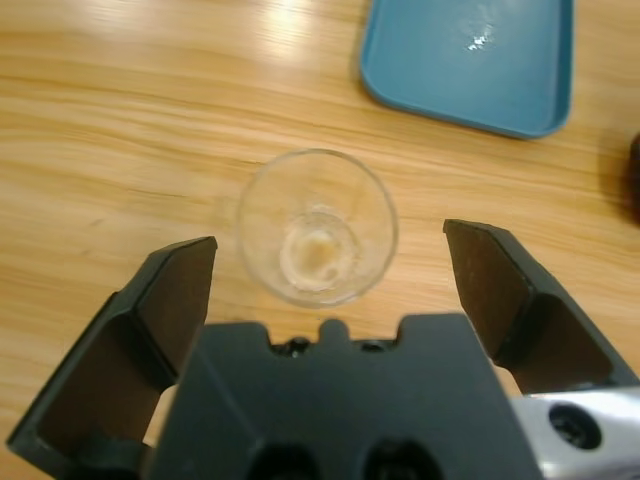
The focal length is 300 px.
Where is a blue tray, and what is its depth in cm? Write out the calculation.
Position in the image: (481, 64)
Endpoints: (361, 69), (571, 69)
Size in pixels = 571 − 361 = 210 px
Real size ≈ 17.4 cm
Distance from the camera = focal length × real size / size in pixels = 300 × 17.4 / 210 = 24.9 cm
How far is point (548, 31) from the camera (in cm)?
25.0
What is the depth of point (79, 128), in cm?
21.8
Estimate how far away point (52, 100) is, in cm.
22.1
